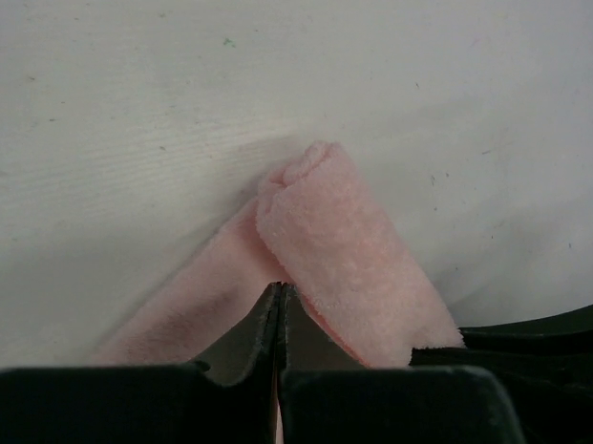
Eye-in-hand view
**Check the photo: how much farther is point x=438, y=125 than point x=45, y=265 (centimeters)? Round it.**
11 cm

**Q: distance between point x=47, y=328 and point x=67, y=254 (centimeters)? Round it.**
3 cm

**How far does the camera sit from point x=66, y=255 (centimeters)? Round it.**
16 cm

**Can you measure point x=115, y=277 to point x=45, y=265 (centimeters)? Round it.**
3 cm

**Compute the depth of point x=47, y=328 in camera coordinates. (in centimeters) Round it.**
16 cm

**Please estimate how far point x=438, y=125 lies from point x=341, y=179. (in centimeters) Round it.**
13 cm

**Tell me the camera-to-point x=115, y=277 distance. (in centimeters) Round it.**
17 cm

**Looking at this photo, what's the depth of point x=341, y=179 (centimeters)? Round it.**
17 cm

